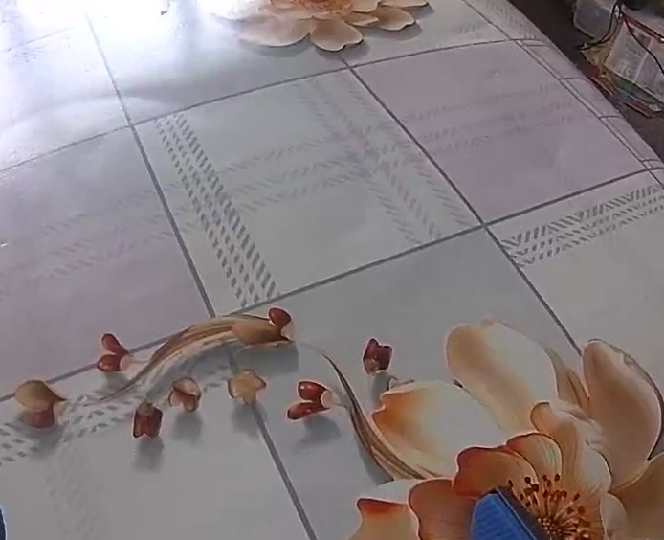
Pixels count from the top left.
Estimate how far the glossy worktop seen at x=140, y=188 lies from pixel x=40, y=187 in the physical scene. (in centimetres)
4.1
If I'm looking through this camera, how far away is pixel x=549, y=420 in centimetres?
16.3
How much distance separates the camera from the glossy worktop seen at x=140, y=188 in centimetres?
20.6
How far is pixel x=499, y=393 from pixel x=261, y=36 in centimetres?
20.1
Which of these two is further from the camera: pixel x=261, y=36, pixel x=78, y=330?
pixel x=261, y=36
